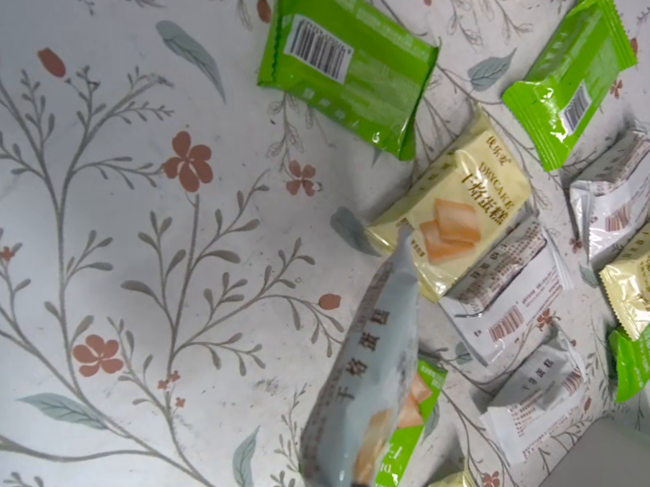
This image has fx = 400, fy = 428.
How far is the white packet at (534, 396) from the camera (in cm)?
24.1
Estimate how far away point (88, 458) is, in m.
0.157
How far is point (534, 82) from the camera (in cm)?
20.5
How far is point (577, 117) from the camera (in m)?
0.217
